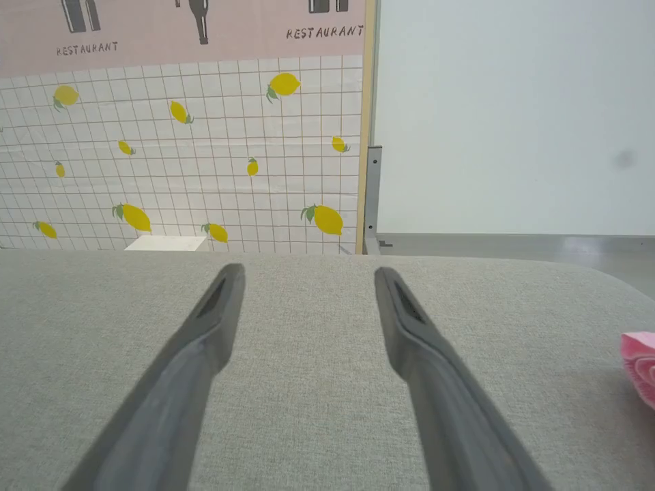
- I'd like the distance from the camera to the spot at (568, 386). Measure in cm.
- about 27.3 cm
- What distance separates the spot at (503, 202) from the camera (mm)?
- about 1092 mm
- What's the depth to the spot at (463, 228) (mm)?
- about 1139 mm
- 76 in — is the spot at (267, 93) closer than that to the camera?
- yep
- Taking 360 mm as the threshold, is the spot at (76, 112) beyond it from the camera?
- yep
